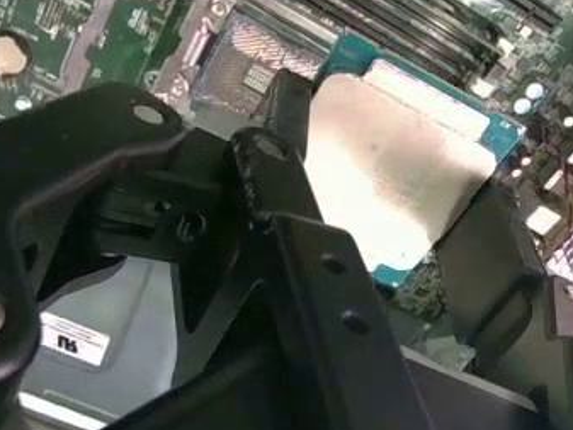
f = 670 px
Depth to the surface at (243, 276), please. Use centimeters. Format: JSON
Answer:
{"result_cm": 9.3}
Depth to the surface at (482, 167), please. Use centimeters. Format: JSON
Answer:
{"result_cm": 14.2}
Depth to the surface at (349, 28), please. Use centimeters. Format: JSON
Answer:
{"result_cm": 30.9}
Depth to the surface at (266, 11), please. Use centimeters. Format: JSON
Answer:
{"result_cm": 30.9}
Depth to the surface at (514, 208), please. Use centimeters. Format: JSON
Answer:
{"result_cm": 14.0}
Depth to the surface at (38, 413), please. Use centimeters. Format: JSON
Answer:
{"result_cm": 25.0}
